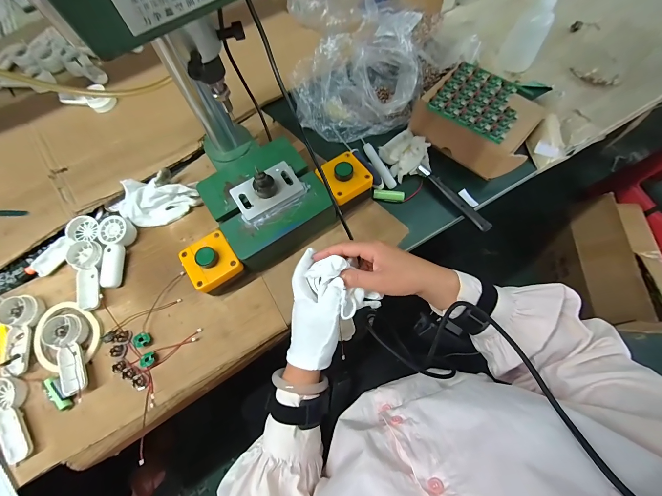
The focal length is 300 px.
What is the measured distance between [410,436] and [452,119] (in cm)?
42.5

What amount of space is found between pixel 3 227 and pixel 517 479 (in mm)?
770

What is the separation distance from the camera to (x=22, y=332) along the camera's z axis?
425 mm

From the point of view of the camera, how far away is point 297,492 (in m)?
0.320

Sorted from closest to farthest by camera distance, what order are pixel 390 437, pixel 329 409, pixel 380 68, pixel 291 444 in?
pixel 390 437 → pixel 291 444 → pixel 329 409 → pixel 380 68

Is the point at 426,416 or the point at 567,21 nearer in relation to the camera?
the point at 426,416

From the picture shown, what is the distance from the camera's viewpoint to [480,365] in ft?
1.393

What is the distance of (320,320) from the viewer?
34.7 centimetres

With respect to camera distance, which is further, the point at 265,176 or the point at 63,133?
the point at 63,133

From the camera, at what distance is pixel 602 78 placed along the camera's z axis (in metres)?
0.551

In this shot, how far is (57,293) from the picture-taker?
45.8 centimetres

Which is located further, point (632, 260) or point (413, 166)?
point (632, 260)

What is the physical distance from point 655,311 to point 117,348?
1.218 metres

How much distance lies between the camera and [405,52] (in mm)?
470

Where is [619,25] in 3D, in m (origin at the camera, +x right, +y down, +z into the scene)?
(0.554, -0.428, 0.568)

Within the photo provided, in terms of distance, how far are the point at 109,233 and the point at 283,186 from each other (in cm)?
28.8

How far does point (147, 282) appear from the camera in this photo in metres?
0.462

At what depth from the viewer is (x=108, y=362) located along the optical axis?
420 millimetres

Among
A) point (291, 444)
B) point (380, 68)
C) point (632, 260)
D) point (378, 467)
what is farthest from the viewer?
point (632, 260)

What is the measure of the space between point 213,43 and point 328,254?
23.7 cm

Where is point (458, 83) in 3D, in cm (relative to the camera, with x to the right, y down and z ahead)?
(20.5, -26.5, 47.5)

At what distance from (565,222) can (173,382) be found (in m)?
1.154

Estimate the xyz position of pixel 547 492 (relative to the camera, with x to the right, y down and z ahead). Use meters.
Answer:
(0.151, 0.171, 0.206)
